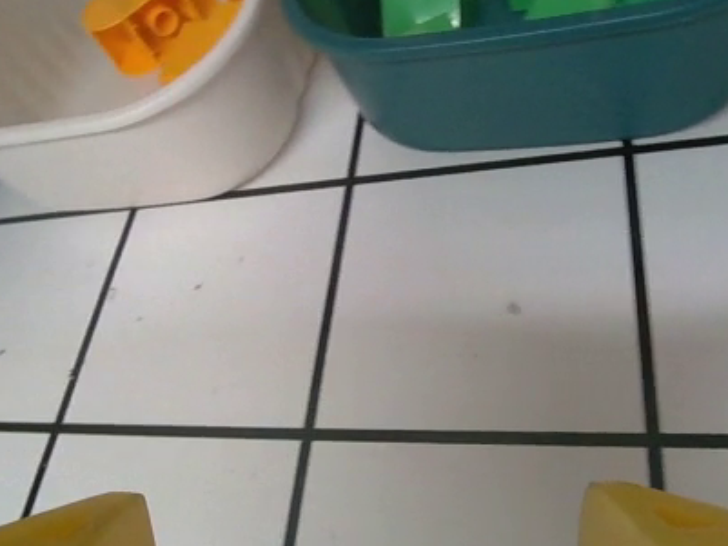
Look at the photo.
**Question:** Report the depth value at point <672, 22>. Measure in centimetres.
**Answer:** Point <672, 22> sits about 18.5 centimetres away.

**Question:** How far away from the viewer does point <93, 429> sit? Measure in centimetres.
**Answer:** About 25.1 centimetres from the camera.

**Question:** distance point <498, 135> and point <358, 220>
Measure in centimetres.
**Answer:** Best guess: 5.8 centimetres.

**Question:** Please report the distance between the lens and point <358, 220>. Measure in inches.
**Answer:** I'd say 10.4 inches.

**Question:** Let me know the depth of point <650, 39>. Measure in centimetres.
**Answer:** The camera is 19.3 centimetres from point <650, 39>.

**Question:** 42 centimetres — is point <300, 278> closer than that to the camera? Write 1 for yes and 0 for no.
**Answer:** 1

